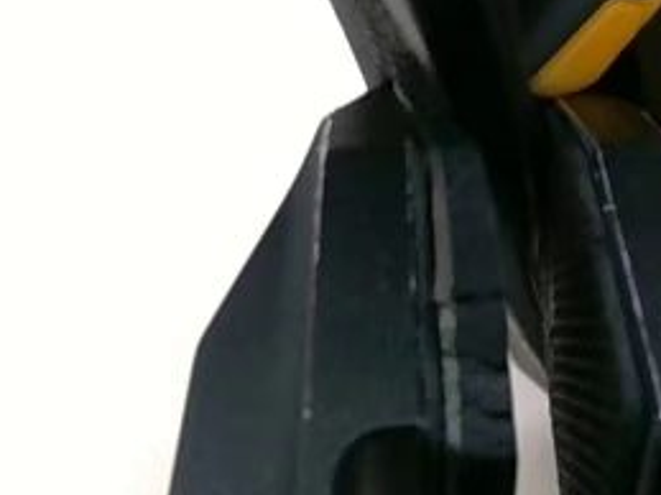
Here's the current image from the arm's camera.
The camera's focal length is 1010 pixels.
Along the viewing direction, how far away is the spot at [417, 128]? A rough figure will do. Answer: 0.08 m
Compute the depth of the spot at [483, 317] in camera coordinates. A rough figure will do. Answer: 0.06 m
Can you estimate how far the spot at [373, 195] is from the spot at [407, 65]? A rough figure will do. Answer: 0.01 m
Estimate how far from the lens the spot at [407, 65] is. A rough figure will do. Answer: 0.07 m
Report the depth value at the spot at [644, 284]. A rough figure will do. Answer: 0.06 m
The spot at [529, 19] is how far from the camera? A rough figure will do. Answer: 0.08 m
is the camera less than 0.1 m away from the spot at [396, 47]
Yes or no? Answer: yes
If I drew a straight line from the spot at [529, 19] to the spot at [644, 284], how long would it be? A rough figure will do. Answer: 0.03 m
